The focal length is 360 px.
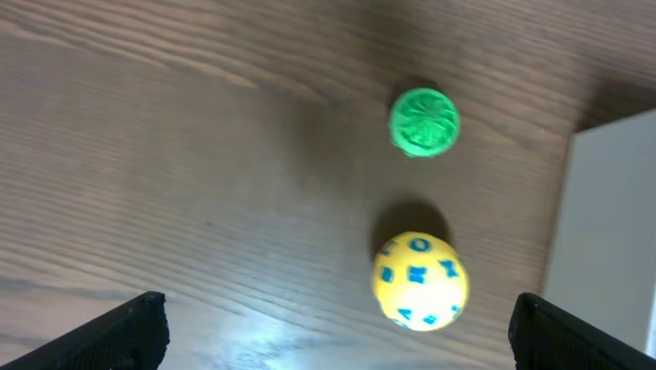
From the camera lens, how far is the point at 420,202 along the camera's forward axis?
29.4 centimetres

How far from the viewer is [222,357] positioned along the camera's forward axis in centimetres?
28.1

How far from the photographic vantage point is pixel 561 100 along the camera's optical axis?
30.3cm

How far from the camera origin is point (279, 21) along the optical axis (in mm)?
303

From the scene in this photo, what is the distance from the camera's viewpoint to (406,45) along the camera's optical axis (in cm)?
30.4

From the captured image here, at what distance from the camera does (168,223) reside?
0.288 m

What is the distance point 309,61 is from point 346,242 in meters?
0.153

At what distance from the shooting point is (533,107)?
30.2 centimetres

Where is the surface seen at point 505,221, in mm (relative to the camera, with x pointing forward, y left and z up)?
(294, -147, -30)

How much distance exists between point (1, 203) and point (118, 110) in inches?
4.56

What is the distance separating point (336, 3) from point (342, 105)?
0.088 m

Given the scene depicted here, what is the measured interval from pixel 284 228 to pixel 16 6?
288mm

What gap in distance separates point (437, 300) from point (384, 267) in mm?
40

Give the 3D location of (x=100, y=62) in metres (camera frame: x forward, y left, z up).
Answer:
(0.297, 0.187, 0.101)

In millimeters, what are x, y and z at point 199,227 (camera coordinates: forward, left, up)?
(289, 103, -34)

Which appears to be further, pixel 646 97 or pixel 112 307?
pixel 646 97

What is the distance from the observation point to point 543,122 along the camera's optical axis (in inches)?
11.86

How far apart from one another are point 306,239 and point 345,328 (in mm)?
77

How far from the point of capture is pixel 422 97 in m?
0.274
